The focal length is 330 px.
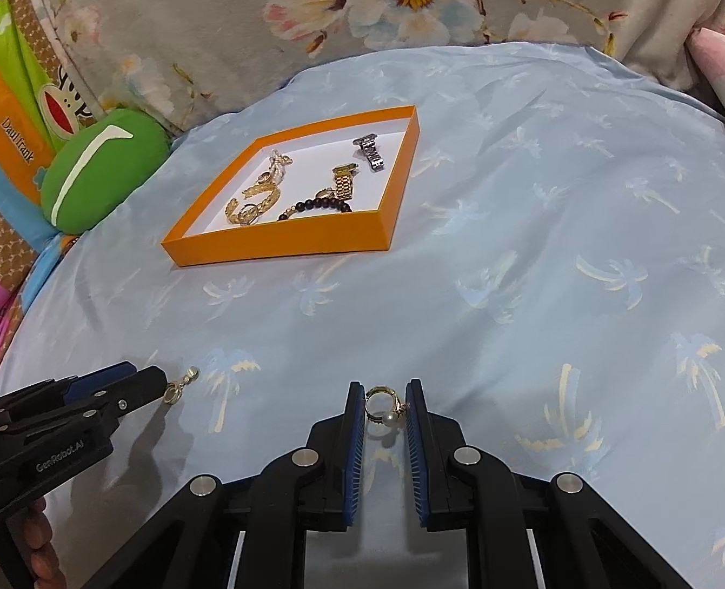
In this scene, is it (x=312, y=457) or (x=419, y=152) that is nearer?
(x=312, y=457)

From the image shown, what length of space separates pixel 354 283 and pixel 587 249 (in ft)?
0.479

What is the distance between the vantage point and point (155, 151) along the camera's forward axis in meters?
0.601

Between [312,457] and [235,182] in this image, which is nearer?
[312,457]

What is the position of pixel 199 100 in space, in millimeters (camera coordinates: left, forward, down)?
(362, 581, -424)

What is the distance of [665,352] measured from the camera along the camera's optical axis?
0.113 metres

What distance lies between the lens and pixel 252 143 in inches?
14.91

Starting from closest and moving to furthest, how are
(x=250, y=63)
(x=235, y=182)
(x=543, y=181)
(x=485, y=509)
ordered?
(x=485, y=509)
(x=543, y=181)
(x=235, y=182)
(x=250, y=63)

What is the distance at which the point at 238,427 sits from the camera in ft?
0.514

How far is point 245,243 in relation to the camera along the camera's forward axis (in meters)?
0.238

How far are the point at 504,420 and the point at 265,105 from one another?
63.3 centimetres

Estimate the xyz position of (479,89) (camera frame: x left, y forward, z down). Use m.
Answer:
(-0.147, 0.358, -0.270)

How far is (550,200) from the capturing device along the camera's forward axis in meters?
0.207

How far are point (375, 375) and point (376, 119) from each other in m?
0.296

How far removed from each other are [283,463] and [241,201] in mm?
314

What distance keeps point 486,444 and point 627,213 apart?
195mm

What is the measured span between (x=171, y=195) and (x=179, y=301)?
0.294 metres

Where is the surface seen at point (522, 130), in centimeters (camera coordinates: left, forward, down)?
(-15.3, 27.3, -16.3)

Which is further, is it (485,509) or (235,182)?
(235,182)

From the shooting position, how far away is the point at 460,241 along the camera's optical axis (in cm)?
20.1

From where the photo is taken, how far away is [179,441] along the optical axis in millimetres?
159

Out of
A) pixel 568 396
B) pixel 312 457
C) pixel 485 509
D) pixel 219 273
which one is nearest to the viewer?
pixel 485 509

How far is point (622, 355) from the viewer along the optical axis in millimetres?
122
